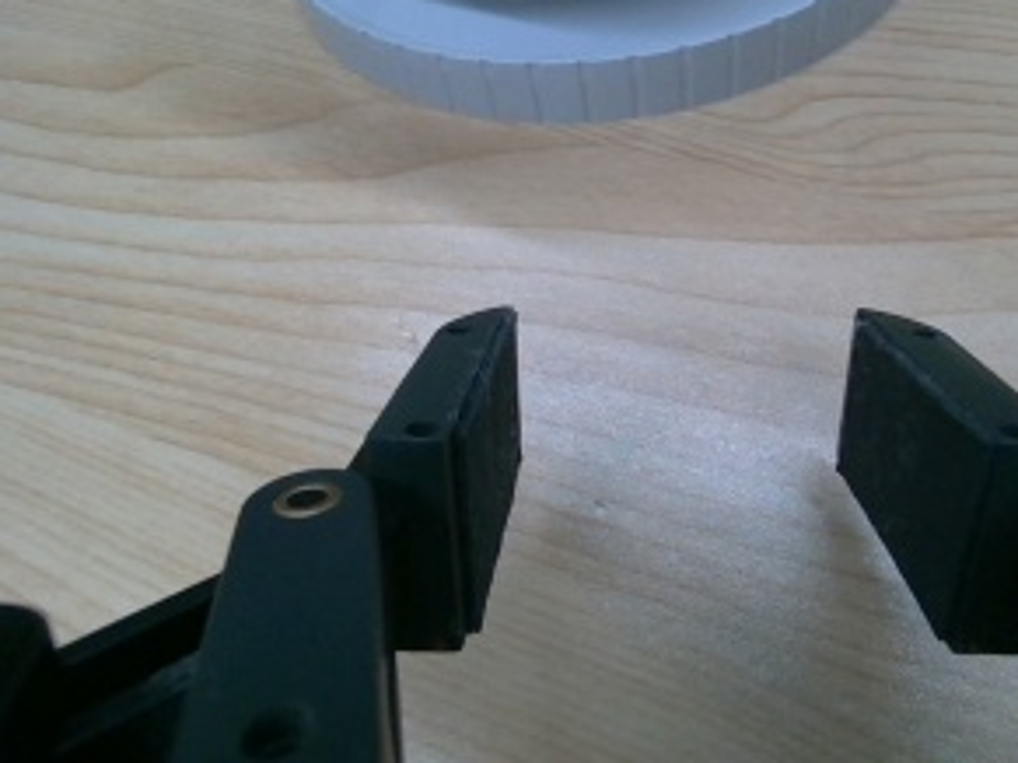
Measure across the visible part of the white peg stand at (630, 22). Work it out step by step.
Physical size ≈ 12.5 cm
Edge pixels: (313, 22), (872, 22)
Size in the image = 872 − 313 = 559 px
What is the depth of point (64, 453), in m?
0.130
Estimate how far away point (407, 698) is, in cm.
10.5
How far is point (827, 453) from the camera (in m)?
0.118
